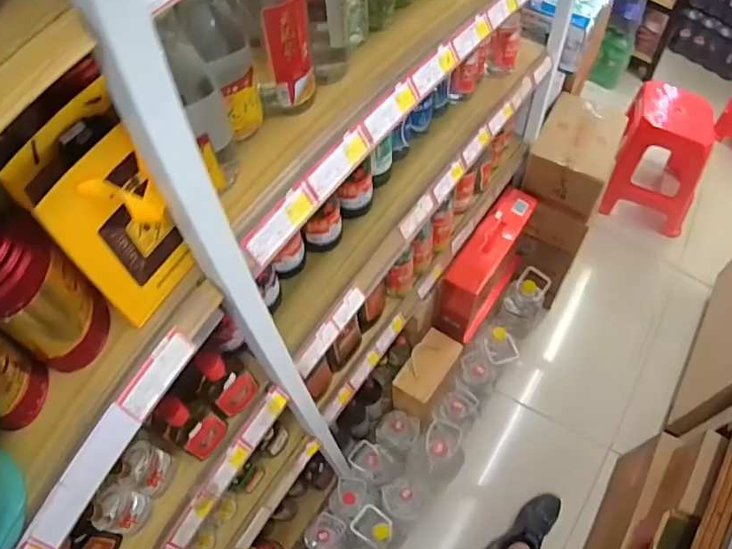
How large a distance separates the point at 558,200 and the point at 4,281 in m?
1.32

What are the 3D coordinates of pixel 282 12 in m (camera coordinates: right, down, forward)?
(-0.088, -0.254, 0.488)

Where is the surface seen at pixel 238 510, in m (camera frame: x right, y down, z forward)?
(-0.249, 0.430, 0.931)

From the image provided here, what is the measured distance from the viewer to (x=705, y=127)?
169.4 centimetres

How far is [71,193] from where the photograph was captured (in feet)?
1.12

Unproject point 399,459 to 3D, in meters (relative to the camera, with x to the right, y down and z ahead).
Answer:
(0.086, 0.527, 1.505)

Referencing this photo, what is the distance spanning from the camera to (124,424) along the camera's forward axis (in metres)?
0.45

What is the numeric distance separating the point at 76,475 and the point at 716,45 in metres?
3.10

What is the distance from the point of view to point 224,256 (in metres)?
0.47

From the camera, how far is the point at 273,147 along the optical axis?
0.58 metres

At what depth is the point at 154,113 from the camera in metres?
0.32

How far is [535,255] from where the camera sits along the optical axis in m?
1.63

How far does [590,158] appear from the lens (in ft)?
4.29

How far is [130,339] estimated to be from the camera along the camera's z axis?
472 mm

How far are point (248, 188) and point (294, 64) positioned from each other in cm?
13.7
